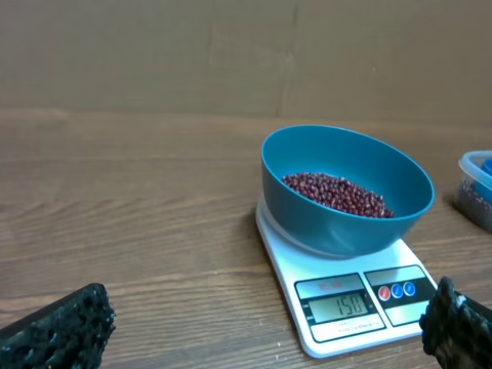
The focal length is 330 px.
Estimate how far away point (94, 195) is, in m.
0.372
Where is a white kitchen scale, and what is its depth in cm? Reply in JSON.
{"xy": [357, 297], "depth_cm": 29.8}
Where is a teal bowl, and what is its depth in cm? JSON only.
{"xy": [333, 152], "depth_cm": 39.6}
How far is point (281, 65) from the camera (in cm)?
61.5
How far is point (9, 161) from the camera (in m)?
0.396
